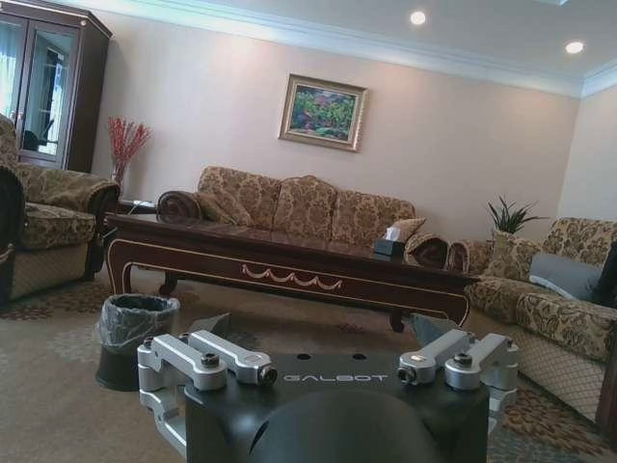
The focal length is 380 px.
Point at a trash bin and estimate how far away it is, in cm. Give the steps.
Position in the image: (131, 317)
Edge pixels: (113, 389), (144, 295)
Apparent span = √((144 − 113)² + (389 − 295)²) = 99 px
Actual span ≈ 32.3 cm
Distance from the camera = focal length × actual span / apparent span = 380 × 32.3 / 99 = 124.0 cm
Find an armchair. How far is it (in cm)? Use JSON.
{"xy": [52, 209], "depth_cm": 191.4}
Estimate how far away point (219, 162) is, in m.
3.68
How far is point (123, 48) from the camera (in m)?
3.59
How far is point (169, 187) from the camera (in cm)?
367.6
